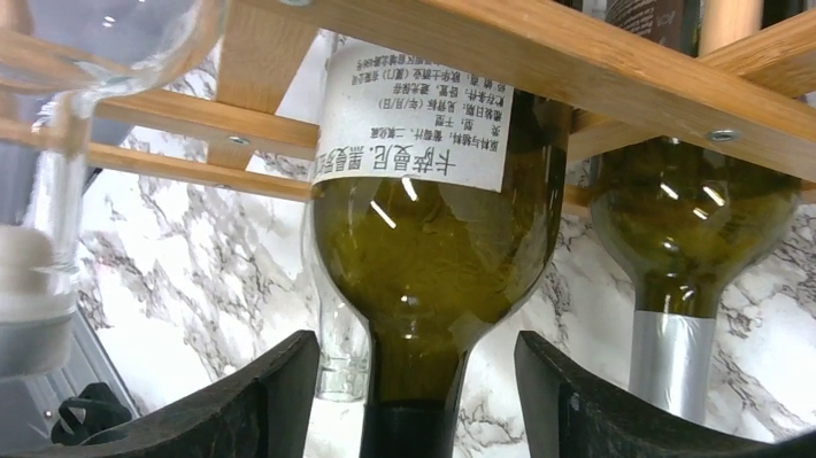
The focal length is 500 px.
Suppose the lens faces south horizontally: is the light-brown wooden lattice wine rack at (647, 92) more to the west or east of the image centre?
Answer: West
For someone facing the lens head-on, which arm, left or right, could reach the bottle at (692, 207) without crossing their body?
Answer: Left
To set a cup down right next to the bottle at (692, 207), which side of the image should it go on, right or left?
Answer: Right
